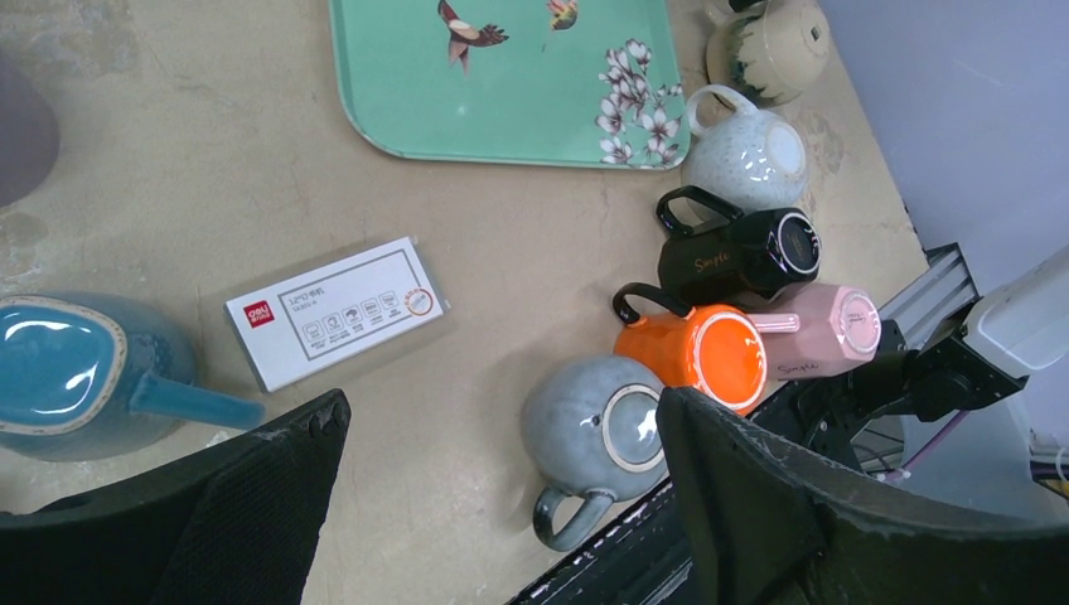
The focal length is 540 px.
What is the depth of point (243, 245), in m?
0.331
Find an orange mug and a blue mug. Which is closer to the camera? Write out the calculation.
Orange mug: at (696, 343), depth ~ 37.2 cm
Blue mug: at (98, 362), depth ~ 20.6 cm
Compare the depths: 20.6 < 37.2
Closer: blue mug
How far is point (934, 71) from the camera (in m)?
0.642
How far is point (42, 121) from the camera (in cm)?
28.2
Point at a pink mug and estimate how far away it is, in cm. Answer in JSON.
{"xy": [833, 343], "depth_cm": 40.8}
